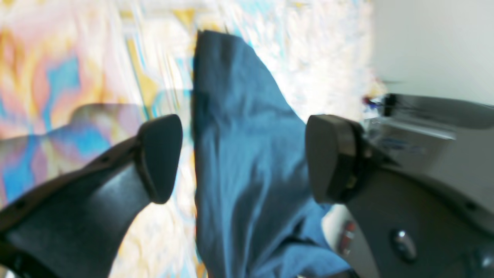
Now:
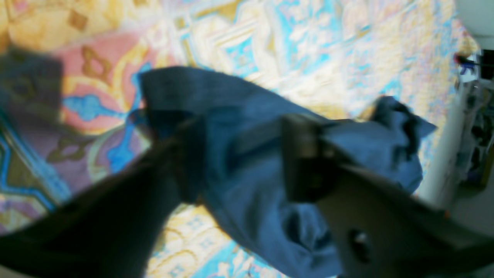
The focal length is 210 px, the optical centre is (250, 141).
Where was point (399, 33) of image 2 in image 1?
[328, 73]
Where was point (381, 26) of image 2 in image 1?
[316, 64]
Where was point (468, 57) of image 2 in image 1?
[372, 99]
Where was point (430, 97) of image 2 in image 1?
hidden
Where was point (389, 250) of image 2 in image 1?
on the gripper
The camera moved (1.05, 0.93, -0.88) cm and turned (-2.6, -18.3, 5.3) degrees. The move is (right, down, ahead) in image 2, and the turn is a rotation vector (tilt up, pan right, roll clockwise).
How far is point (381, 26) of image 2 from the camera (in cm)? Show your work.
Same point in image 1: (316, 64)
Lens distortion: small
With the camera's turn undone = (316, 64) rotated by (2.6, 18.3, -5.3) degrees = (393, 28)
Shift in x = 393 - 381 = 12 px
Pixels from centre = 393 - 250 = 143 px
Depth = (focal length × move right - pixels from centre × move ahead) / shift = (210 × 1.05 - 143 × (-0.88)) / 12 = (220.5 - (-125.84)) / 12 = 346.34 / 12 = 28.9 cm
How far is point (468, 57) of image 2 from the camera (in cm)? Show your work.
Same point in image 1: (372, 99)
Lens distortion: too large to triangulate
Depth ≈ 63.6 cm
